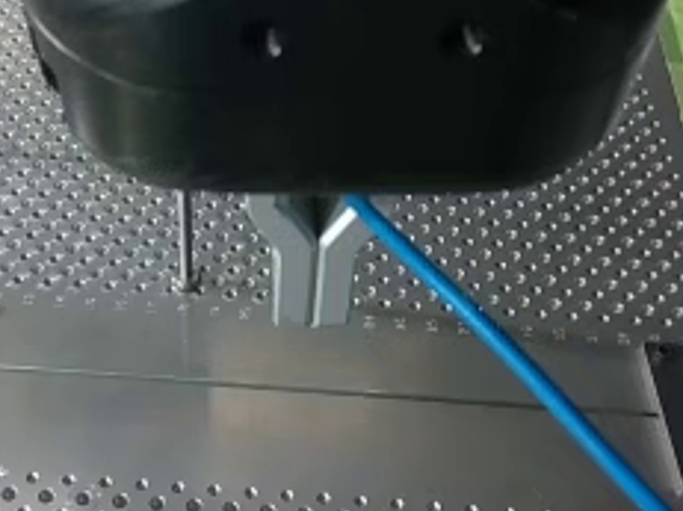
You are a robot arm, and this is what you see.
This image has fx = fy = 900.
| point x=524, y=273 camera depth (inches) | 24.5 |
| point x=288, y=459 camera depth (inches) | 20.1 |
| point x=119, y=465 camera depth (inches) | 19.4 |
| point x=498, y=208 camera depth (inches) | 26.1 |
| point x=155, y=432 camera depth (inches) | 20.1 |
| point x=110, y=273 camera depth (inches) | 23.0 |
